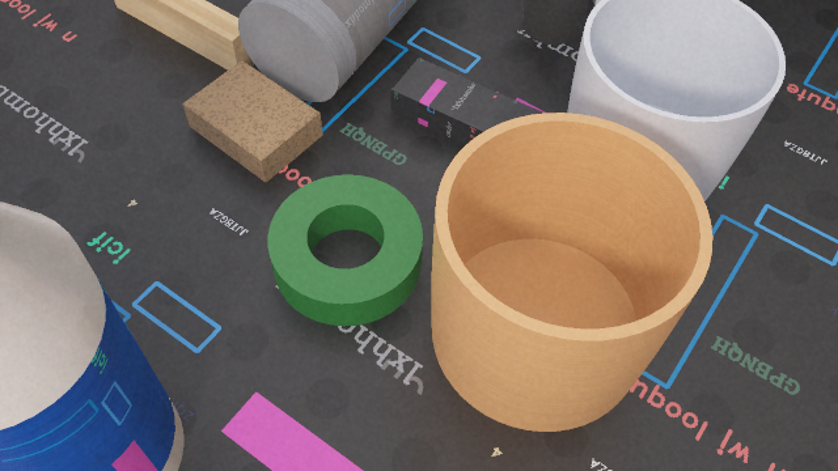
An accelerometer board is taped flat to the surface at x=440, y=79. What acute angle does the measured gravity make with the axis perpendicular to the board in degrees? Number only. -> 0
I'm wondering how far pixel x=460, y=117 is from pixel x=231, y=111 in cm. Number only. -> 10.6
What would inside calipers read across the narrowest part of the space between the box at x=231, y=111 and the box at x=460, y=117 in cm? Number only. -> 3.6
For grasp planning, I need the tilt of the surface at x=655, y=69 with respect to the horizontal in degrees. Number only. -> 86
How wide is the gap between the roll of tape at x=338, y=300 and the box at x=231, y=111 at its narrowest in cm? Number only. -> 2.5
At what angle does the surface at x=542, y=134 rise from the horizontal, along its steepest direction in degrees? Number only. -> 90
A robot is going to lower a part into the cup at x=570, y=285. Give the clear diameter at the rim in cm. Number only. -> 8.2
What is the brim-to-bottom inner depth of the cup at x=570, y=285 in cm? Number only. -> 7.4
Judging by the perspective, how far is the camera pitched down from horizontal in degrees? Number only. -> 56
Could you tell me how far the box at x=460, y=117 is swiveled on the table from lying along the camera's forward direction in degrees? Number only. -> 61
